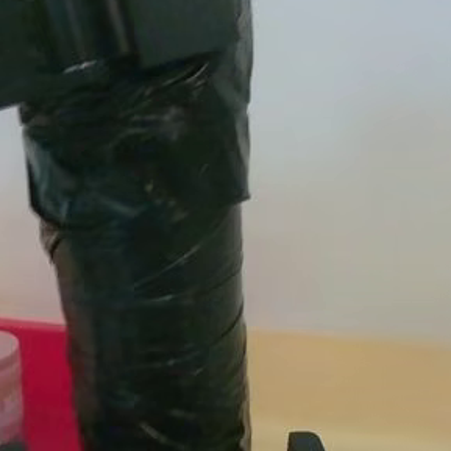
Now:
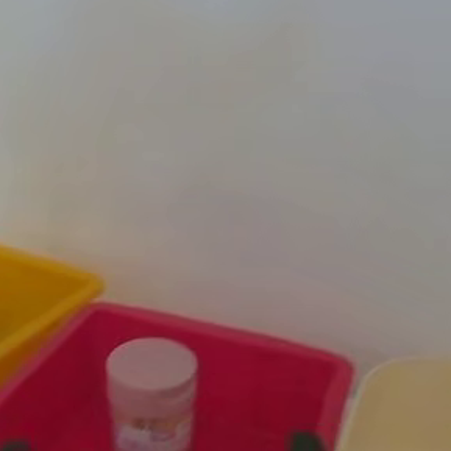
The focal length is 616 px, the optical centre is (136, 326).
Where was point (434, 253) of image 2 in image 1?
hidden
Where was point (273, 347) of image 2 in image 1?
hidden
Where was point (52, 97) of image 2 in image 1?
out of view
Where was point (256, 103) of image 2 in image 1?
hidden
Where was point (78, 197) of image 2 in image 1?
out of view
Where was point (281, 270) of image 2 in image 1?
hidden
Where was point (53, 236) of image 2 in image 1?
out of view
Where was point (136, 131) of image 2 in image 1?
out of view
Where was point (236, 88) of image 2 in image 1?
hidden
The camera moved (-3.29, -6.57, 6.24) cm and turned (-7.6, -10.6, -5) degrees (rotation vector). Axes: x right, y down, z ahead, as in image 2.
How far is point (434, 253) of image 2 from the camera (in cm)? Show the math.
In image 1: hidden, so can't triangulate
Depth by eye ≈ 38.5 cm
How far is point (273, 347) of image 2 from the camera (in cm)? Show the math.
In image 1: hidden, so can't triangulate
Depth by eye ≈ 37.4 cm
